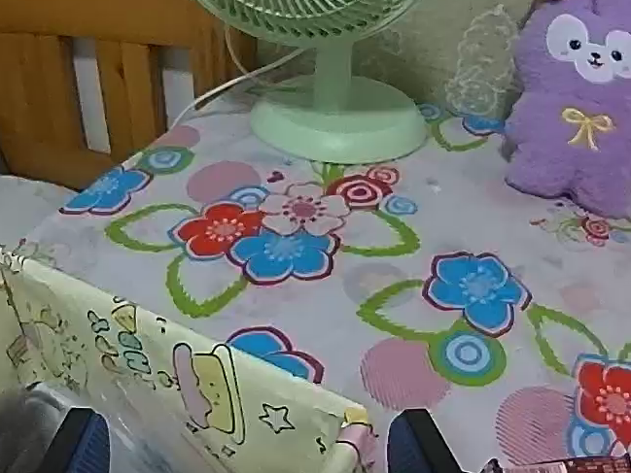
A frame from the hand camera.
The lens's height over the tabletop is 26.2 centimetres.
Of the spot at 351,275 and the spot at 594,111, the spot at 351,275 is lower.
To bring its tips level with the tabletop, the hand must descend 15.1 centimetres.
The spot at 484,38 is 8.7 centimetres above the tabletop.
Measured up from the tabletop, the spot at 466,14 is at 10.9 centimetres.
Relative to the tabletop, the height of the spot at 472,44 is 7.7 centimetres.
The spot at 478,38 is 8.5 centimetres above the tabletop.
